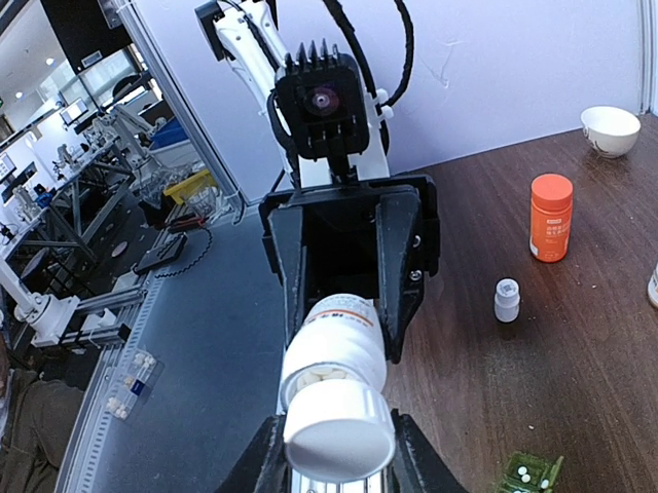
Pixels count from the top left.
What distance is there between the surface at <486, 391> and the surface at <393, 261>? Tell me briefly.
Best guess: 26.9 cm.
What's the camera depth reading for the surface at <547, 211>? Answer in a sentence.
The depth is 35.0 cm.
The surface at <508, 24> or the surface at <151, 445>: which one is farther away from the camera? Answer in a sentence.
The surface at <508, 24> is deeper.
